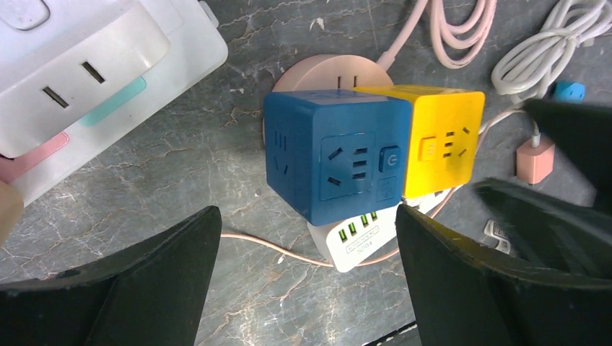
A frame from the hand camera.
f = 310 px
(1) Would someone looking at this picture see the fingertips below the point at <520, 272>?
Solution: no
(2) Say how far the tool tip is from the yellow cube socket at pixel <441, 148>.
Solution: 3.4 in
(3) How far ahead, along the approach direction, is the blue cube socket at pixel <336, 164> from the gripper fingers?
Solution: 0.6 in
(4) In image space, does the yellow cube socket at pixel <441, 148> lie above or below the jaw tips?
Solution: above
